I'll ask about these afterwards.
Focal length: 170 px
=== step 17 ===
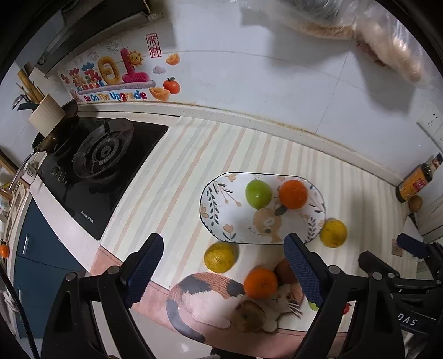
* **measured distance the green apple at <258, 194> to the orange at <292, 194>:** 7.3 cm.
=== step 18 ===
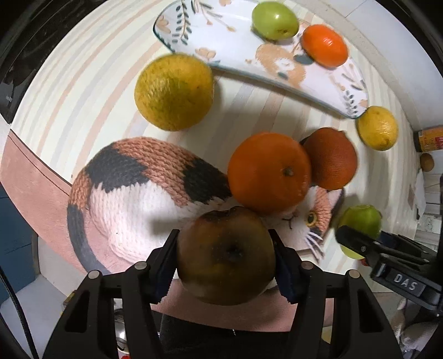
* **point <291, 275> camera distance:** 6.7 cm.
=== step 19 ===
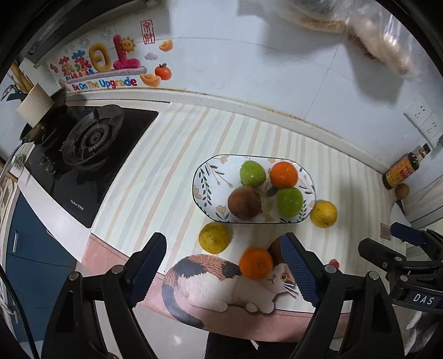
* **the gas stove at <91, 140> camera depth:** 41.3 cm.
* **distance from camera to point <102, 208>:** 34.6 cm.
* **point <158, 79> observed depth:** 44.3 cm.
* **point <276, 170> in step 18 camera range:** 10.0 cm.
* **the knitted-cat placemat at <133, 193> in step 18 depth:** 12.9 cm.
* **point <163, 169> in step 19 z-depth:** 39.8 cm.
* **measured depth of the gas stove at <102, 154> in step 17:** 45.0 cm.
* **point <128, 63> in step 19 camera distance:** 38.6 cm.
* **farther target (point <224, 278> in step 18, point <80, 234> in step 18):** Point <80, 234> in step 18.
